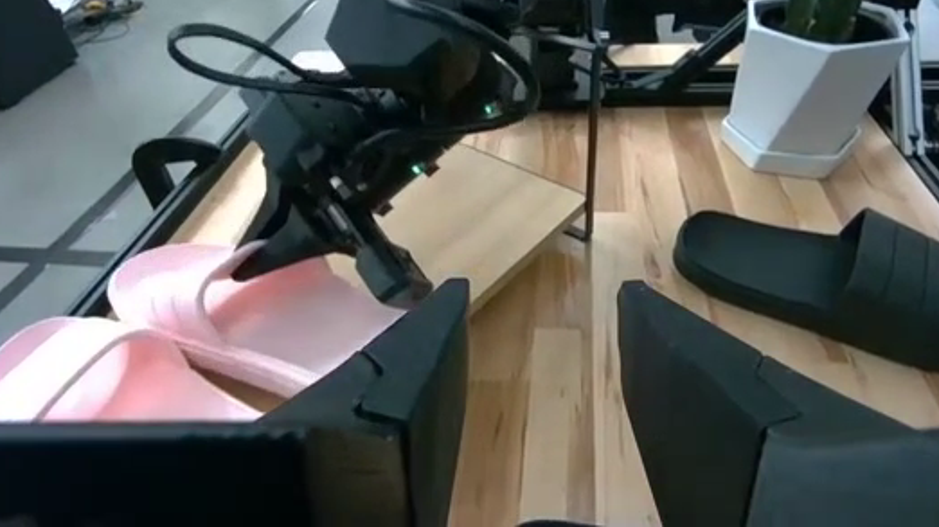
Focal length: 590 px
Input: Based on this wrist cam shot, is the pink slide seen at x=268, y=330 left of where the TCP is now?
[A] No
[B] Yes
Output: [B] Yes
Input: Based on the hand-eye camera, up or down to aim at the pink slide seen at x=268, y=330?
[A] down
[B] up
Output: [A] down
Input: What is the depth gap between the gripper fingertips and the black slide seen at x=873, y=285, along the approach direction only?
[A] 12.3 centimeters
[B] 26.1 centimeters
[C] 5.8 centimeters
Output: [B] 26.1 centimeters
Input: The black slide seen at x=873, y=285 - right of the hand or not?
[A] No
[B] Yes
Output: [B] Yes
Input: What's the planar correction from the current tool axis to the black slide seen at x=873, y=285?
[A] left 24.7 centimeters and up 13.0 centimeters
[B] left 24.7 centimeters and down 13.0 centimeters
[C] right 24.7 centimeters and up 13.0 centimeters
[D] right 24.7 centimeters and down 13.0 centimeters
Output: [D] right 24.7 centimeters and down 13.0 centimeters
